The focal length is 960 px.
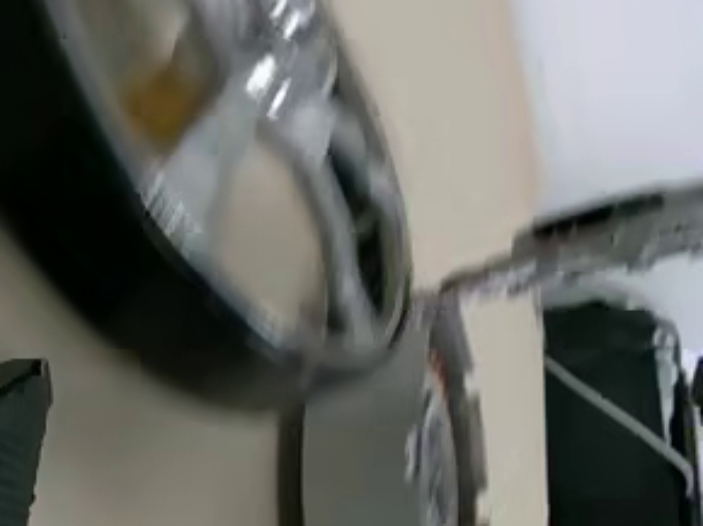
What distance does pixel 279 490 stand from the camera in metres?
0.188

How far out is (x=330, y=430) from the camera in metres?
0.183

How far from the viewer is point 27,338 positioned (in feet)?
0.354

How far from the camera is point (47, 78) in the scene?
0.098 m

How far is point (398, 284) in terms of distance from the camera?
175mm

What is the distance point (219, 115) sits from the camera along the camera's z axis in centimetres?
12.6

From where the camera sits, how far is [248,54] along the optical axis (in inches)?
5.51
